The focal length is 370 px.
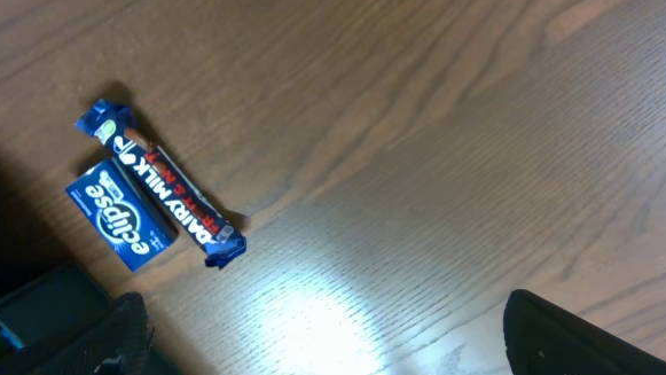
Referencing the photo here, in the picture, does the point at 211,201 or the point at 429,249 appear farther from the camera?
the point at 429,249

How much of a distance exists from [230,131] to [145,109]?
0.065 meters

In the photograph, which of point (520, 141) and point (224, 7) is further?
point (520, 141)

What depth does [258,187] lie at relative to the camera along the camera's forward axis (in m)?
0.289

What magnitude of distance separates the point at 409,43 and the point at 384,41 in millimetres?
19

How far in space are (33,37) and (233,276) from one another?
229 millimetres

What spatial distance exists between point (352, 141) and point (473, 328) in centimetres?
19.4

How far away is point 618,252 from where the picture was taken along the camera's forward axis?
32.5cm

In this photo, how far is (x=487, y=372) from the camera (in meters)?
0.334

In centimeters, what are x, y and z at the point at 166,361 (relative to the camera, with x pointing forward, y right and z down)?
(30.7, -13.9, 14.6)

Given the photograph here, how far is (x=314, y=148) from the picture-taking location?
288mm

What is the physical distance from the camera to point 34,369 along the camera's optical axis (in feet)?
0.196

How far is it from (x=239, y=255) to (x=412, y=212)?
0.140m

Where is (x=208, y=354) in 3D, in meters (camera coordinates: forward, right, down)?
(0.310, -0.105, 0.141)

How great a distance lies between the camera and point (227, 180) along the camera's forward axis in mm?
286

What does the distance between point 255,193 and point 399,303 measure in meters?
0.152

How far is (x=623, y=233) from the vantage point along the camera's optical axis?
0.322 meters

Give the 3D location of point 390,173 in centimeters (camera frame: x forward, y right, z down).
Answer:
(29.6, 4.5, -1.1)

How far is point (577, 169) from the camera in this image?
0.309 m

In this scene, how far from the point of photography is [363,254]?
1.003ft
